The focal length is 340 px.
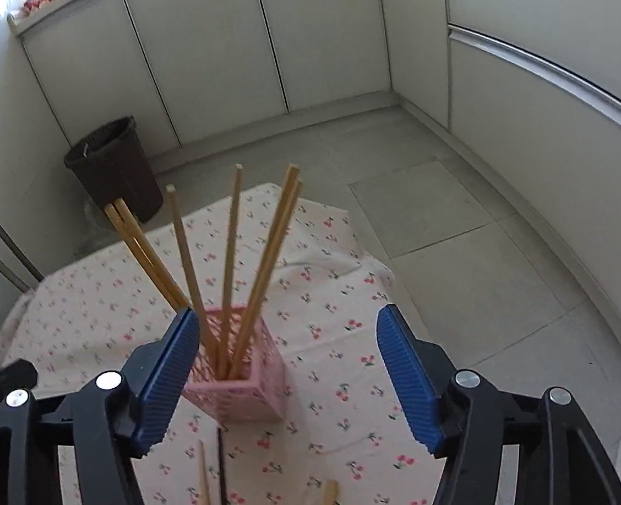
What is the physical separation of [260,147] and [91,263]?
0.821 metres

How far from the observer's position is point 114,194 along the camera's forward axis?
873 millimetres

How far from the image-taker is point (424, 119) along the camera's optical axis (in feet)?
3.428

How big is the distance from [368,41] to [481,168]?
0.585 m

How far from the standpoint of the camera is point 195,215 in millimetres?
518

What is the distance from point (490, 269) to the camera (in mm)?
667

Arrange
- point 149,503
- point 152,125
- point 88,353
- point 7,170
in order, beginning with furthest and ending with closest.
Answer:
point 152,125, point 7,170, point 88,353, point 149,503

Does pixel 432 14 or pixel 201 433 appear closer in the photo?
pixel 201 433

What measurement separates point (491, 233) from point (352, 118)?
0.722 metres

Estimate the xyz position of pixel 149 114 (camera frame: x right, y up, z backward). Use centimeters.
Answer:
(-54.3, 46.4, -98.9)

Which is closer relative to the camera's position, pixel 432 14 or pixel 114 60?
pixel 432 14

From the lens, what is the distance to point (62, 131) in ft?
2.991

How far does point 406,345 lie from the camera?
0.096 meters

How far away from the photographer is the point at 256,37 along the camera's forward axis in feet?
2.977

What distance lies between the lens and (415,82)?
3.166ft

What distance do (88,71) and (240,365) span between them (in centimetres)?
108.8

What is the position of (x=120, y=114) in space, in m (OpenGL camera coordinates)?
(-0.641, 0.463, -0.953)

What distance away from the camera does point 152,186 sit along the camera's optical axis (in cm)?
97.7

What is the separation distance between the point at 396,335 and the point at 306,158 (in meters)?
1.033

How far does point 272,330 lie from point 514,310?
50.6cm

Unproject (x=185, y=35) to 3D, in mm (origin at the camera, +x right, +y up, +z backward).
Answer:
(-380, 667, -840)

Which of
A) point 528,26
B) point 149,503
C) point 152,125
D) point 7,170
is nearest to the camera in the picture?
point 149,503

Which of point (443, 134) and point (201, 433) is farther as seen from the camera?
point (443, 134)
